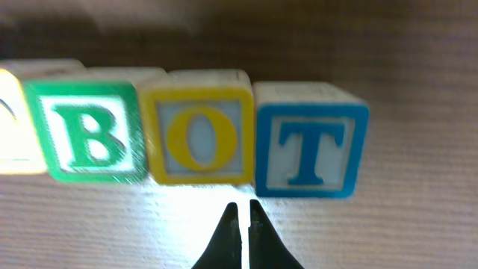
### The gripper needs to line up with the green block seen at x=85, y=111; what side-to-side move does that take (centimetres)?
4.0 centimeters to the left

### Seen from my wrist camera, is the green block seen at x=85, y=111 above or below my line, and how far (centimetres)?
5.0 centimeters up

